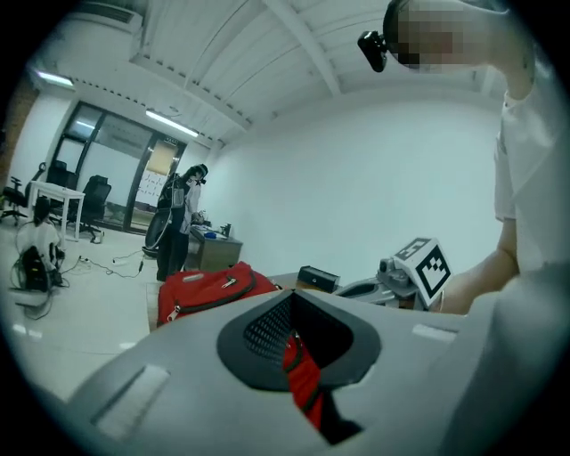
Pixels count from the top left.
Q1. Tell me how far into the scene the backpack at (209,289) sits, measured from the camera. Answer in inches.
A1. Close to 10.9 in.

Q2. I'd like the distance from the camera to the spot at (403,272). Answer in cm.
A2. I'd estimate 15.2 cm.

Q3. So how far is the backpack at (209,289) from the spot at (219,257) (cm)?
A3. Estimated: 132.6 cm.

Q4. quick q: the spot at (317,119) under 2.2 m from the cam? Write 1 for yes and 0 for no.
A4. 1

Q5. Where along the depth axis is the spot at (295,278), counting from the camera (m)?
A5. 0.865 m, roughly.

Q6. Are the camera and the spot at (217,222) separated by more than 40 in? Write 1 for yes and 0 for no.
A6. 1

